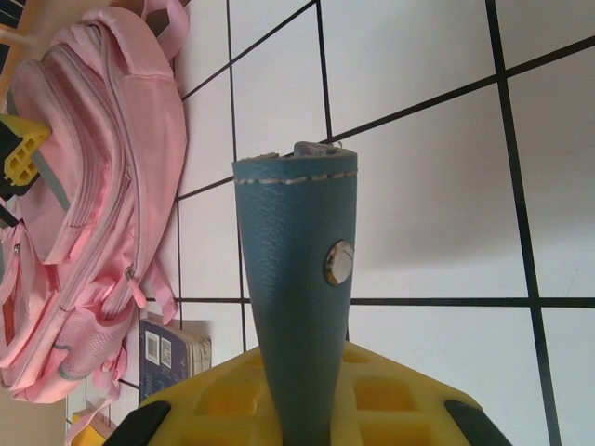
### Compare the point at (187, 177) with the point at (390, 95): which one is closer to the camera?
The point at (390, 95)

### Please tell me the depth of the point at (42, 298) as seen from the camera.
383 millimeters

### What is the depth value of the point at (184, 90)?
370 millimeters

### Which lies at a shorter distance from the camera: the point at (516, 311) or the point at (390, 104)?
The point at (516, 311)

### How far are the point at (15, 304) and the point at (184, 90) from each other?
346 millimeters

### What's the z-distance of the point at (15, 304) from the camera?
455 millimeters

